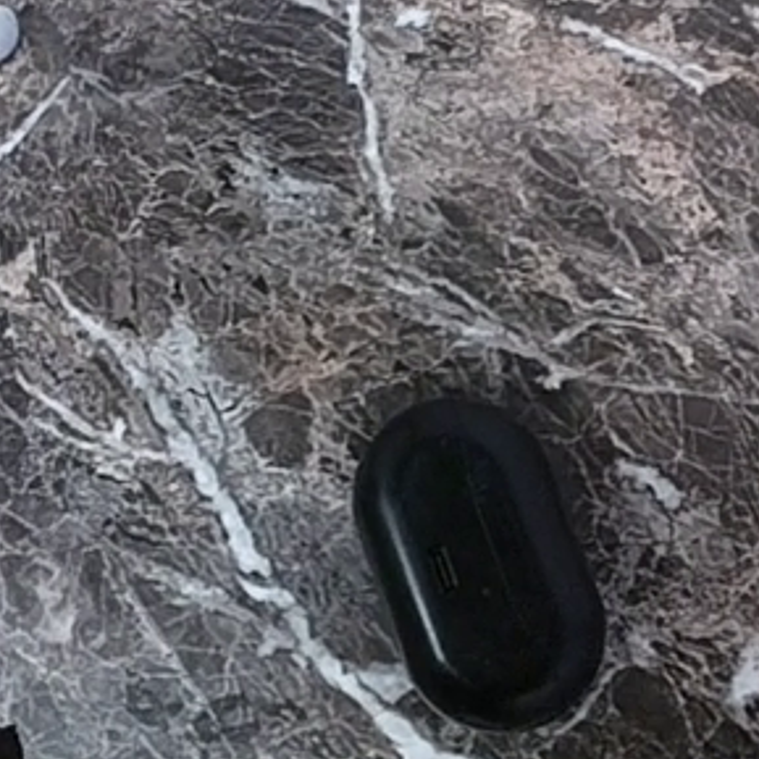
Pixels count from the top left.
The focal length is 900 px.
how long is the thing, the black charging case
About 2.5 in
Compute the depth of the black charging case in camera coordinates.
About 6.3 in
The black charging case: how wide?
About 1.4 in
